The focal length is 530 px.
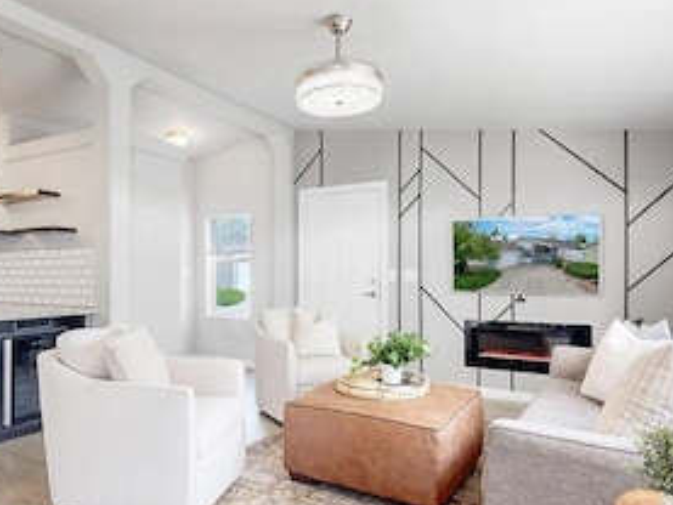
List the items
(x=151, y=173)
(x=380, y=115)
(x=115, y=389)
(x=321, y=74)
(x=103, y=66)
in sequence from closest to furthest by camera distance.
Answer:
(x=115, y=389) < (x=321, y=74) < (x=103, y=66) < (x=380, y=115) < (x=151, y=173)

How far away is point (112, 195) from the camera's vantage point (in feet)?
11.4

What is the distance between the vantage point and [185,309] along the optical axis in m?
6.28

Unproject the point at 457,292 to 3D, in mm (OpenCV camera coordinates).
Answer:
(1094, 442, 5116)

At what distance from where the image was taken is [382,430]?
2.38 meters

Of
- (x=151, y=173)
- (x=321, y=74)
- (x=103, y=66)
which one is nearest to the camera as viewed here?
(x=321, y=74)

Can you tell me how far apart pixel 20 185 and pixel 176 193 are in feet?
5.79

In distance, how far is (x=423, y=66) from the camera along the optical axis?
12.4ft

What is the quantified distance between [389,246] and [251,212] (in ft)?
5.60

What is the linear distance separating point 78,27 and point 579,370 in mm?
3787

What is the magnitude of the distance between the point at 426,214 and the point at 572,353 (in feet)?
6.60

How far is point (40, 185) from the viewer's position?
4457 millimetres

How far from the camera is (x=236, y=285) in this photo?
6188 mm

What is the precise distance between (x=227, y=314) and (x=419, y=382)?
3.70 meters

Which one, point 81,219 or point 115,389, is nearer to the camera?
point 115,389

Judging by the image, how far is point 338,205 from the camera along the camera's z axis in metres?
5.51

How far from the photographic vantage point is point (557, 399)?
2979 mm

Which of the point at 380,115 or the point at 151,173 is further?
the point at 151,173

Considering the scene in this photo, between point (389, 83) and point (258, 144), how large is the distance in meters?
2.31

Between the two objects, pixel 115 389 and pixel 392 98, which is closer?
pixel 115 389

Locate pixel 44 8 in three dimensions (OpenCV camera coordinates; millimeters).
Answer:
(-1627, -1293, 3059)

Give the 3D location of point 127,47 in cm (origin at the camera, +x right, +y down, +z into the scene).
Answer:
(-137, -126, 357)

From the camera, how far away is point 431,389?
9.99ft
